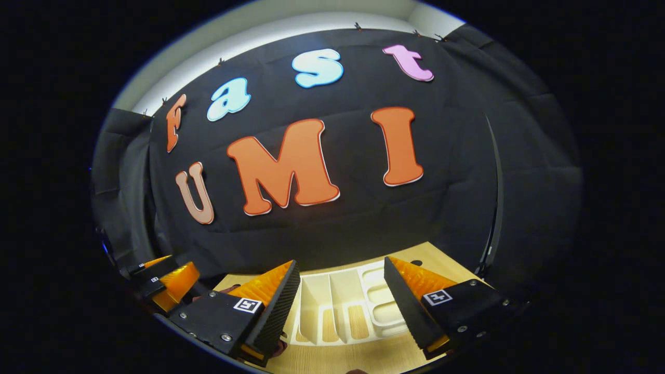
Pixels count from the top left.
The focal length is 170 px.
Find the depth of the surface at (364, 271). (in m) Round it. Around 0.38 metres.
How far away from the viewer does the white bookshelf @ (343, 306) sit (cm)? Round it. Depth: 40 centimetres.
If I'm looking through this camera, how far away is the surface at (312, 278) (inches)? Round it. The depth is 16 inches.
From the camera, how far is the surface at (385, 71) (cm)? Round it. 45 centimetres.
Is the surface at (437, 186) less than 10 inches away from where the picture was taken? No
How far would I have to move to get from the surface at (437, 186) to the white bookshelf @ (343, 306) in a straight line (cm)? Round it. It's about 58 centimetres.
